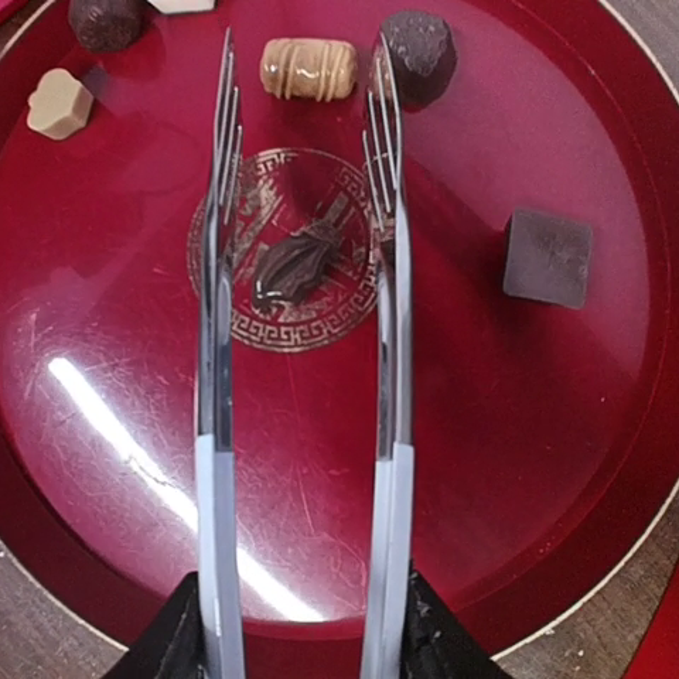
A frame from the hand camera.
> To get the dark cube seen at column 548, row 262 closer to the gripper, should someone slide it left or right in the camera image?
Left.
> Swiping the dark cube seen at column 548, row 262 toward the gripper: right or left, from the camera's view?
Left.
